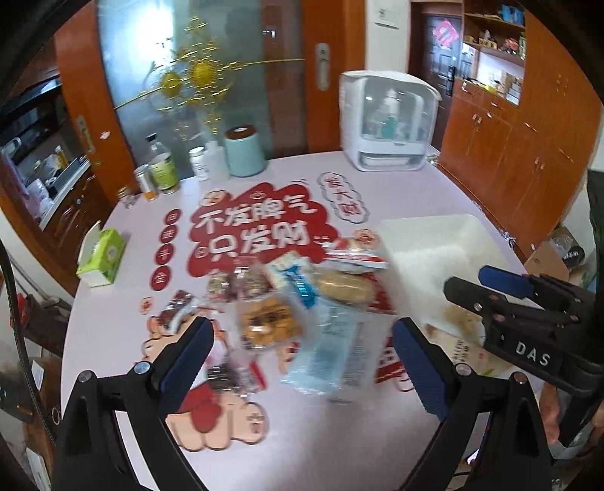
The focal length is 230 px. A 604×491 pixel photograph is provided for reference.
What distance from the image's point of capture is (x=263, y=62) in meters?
0.485

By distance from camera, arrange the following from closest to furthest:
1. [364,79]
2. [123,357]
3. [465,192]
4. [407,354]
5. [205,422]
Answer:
[407,354] < [205,422] < [123,357] < [364,79] < [465,192]

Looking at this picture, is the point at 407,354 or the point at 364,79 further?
the point at 364,79

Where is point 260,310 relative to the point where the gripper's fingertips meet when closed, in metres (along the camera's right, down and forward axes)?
(-0.057, 0.044, 0.193)

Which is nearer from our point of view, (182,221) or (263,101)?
(182,221)

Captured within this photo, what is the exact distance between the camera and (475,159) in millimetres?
1437

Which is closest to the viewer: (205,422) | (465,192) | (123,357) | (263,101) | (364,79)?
(205,422)

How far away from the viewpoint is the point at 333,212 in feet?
1.692

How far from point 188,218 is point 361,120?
0.503m

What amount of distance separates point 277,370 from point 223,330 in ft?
0.357

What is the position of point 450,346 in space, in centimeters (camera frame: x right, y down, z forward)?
(23.2, 13.9, 28.3)

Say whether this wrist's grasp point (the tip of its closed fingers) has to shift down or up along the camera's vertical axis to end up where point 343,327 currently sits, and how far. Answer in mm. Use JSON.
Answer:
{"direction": "down", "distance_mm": 67}

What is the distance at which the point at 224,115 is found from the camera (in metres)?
0.582

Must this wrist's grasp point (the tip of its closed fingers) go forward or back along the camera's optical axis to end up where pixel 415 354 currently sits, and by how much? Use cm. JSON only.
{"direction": "back", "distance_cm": 4.7}

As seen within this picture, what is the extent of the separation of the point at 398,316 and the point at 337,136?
0.615 m

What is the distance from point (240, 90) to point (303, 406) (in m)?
0.758

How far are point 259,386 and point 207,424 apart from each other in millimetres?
102

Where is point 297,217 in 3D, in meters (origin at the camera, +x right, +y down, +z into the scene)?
(-0.007, -0.084, 0.506)

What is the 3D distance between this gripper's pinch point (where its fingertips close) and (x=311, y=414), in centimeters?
22.3

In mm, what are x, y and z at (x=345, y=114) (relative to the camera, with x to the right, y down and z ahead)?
(127, -400, 559)

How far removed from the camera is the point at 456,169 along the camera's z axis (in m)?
1.713

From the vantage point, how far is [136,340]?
326 mm

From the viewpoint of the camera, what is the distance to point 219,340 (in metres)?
0.335

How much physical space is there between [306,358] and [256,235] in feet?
0.908

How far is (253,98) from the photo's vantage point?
0.571m

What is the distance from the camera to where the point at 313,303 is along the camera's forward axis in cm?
36.0

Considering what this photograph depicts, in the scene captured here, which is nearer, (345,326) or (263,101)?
(345,326)
